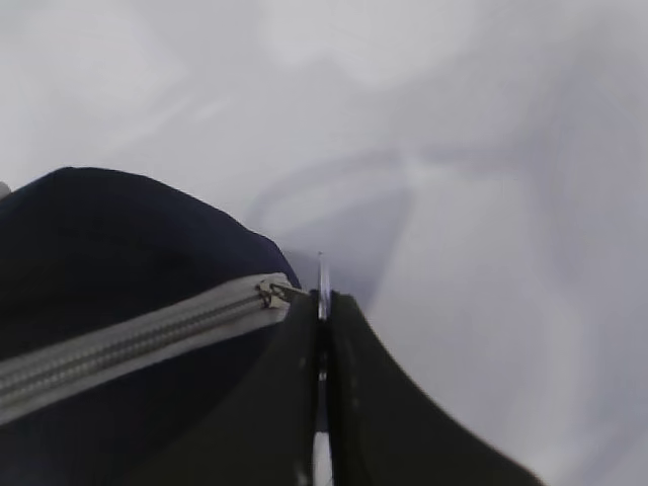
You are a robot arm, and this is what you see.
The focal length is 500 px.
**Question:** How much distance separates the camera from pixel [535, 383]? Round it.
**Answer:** 28 cm

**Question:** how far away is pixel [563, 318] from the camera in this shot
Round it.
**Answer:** 29 cm

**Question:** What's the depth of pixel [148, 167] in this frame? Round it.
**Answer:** 38 cm

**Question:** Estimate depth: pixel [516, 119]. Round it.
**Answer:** 33 cm

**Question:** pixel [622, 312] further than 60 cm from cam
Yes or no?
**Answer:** no

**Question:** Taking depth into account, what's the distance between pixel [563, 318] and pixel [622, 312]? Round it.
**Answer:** 3 cm

